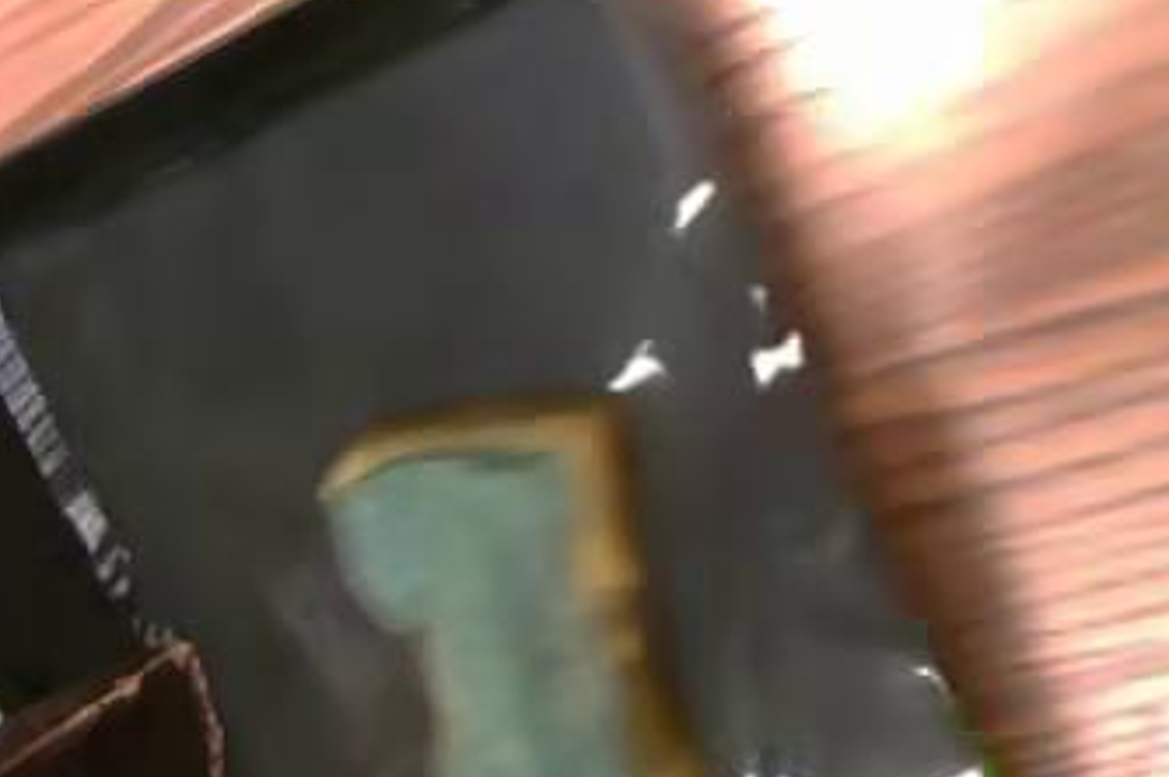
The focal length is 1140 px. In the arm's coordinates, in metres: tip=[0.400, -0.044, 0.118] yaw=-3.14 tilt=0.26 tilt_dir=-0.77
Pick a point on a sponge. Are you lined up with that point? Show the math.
Sponge: at (498, 649)
Where the gripper would land: (876, 320)
Error right in the image ~ -0.066 m
Error up in the image ~ -0.061 m
Image right, in the arm's axes = (cos(yaw), sin(yaw)) = (cos(-3.14), sin(-3.14)) = (-1.000, -0.002)
Image up, in the arm's axes = (-sin(yaw), cos(yaw)) = (0.002, -1.000)
Move = error right * image right + error up * image up = -0.066 * (-1.000, -0.002) + (-0.061) * (0.002, -1.000) = (0.066, 0.061) m
Target = tip + move = (0.400, -0.044) + (0.066, 0.061) = (0.466, 0.017) m
Distance to move = sqrt(0.066**2 + 0.061**2) = 0.090 m
Lined up (within 0.02 m)? 0.090 >= 0.02, so no
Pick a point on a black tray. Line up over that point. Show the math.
Black tray: at (761, 754)
Where the gripper would land: (876, 320)
Error right in the image ~ -0.020 m
Error up in the image ~ -0.093 m
Image right, in the arm's axes = (cos(yaw), sin(yaw)) = (cos(-3.14), sin(-3.14)) = (-1.000, -0.002)
Image up, in the arm's axes = (-sin(yaw), cos(yaw)) = (0.002, -1.000)
Move = error right * image right + error up * image up = -0.020 * (-1.000, -0.002) + (-0.093) * (0.002, -1.000) = (0.020, 0.093) m
Target = tip + move = (0.400, -0.044) + (0.020, 0.093) = (0.420, 0.049) m
Distance to move = sqrt(0.020**2 + 0.093**2) = 0.095 m
Already lined up (within 0.02 m)? 0.095 >= 0.02, so no
